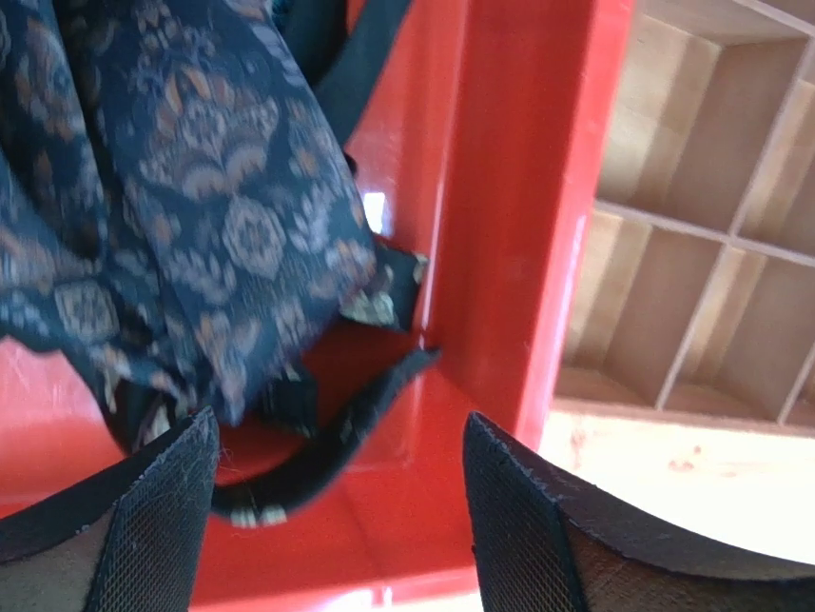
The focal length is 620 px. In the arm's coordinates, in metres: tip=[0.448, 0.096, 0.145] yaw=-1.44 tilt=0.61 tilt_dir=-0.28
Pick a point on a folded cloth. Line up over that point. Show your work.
Folded cloth: pixel (195, 185)
Going straight down, the gripper lands at: (260, 299)
Offset right in the image ≈ -0.028 m
Offset up in the image ≈ 0.054 m
Image right, in the arm's axes = (cos(yaw), sin(yaw)) = (cos(-1.44), sin(-1.44)) = (0.130, -0.991)
Image up, in the arm's axes = (-sin(yaw), cos(yaw)) = (0.991, 0.130)
Move = offset right × image right + offset up × image up = -0.028 × (0.130, -0.991) + 0.054 × (0.991, 0.130) = (0.050, 0.035) m
Target = tip + move = (0.448, 0.096) + (0.050, 0.035) = (0.498, 0.131) m
Length of the move = √(0.050² + 0.035²) = 0.061 m
Lined up to begin with (within 0.02 m)? 0.061 ≥ 0.02, so no
